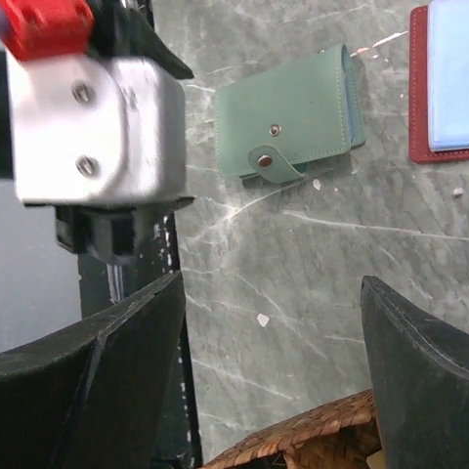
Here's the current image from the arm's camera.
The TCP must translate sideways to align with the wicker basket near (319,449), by 24 mm to the right.
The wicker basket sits 231 mm from the camera.
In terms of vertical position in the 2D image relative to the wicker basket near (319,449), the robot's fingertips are further up.
